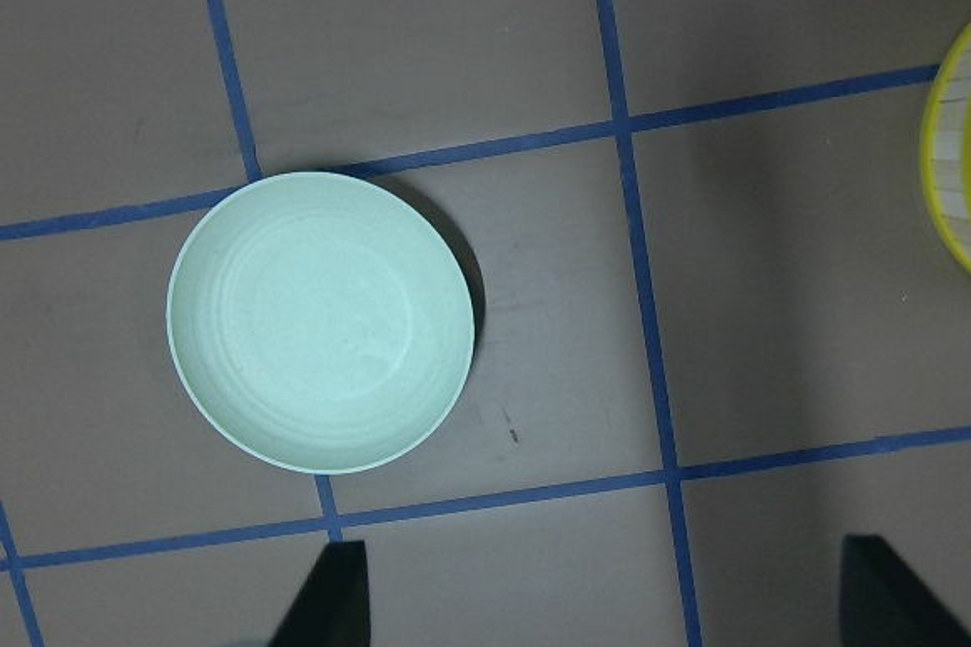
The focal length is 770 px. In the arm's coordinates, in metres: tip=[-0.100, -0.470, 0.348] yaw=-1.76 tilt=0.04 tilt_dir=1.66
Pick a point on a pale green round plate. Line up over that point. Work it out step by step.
Pale green round plate: pixel (320, 318)
Spot straight below the gripper: (583, 298)
Gap right in the picture: about -0.178 m
Gap up in the picture: about -0.010 m
Picture right, in the arm's axes = (cos(yaw), sin(yaw)) = (cos(-1.76), sin(-1.76)) = (-0.188, -0.982)
Picture up, in the arm's axes = (-sin(yaw), cos(yaw)) = (0.982, -0.188)
Move = gap right * picture right + gap up * picture up = -0.178 * (-0.188, -0.982) + (-0.010) * (0.982, -0.188) = (0.024, 0.177) m
New position = tip + move = (-0.100, -0.470) + (0.024, 0.177) = (-0.076, -0.293) m
Length of the move = sqrt(0.024^2 + 0.177^2) = 0.179 m
Lined up before moving (within 0.02 m)? 0.179 >= 0.02, so no
